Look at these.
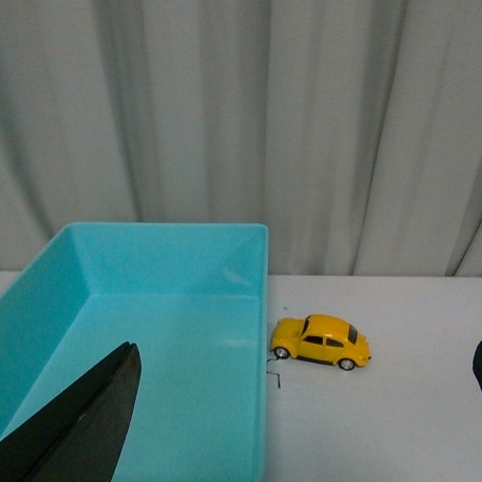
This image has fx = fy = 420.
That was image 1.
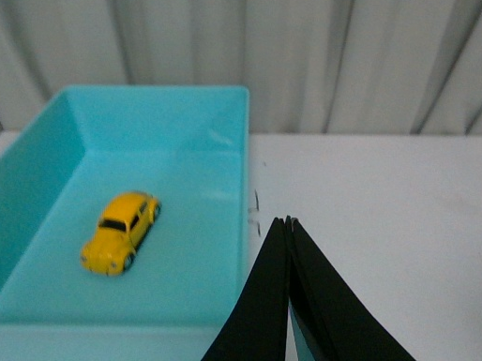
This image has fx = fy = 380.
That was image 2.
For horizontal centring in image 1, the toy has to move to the left.
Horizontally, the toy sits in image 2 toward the left.
